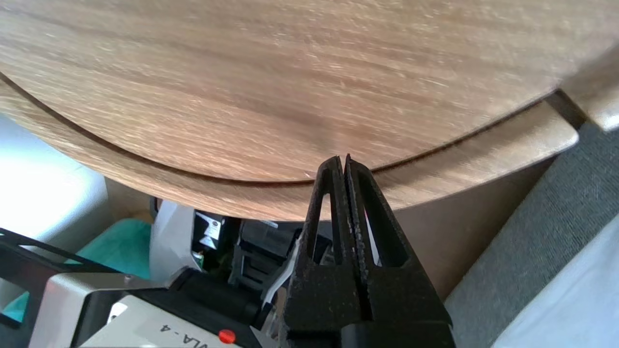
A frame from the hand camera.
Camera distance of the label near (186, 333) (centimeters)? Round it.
The depth is 38 centimeters.
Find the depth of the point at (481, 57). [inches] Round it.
The camera is 4 inches from the point at (481, 57).
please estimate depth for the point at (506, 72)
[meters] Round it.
The point at (506, 72) sits about 0.10 meters away.
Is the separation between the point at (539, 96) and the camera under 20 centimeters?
yes
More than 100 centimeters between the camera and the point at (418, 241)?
no
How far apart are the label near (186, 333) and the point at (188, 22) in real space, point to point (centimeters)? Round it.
I get 38 centimeters.
